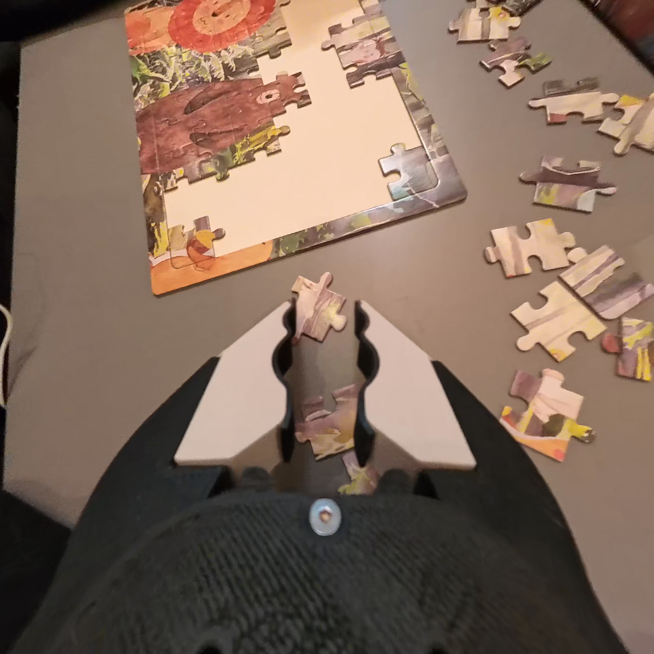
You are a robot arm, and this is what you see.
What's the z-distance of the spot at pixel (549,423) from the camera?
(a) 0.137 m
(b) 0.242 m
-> (a)
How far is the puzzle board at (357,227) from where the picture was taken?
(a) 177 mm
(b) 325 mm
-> (a)
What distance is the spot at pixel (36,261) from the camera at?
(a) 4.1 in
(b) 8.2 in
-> (b)
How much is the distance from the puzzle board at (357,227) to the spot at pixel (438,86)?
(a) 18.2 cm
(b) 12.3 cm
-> (b)
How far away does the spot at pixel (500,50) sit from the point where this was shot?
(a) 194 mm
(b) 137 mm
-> (a)
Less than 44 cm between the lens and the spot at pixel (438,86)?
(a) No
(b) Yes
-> (b)
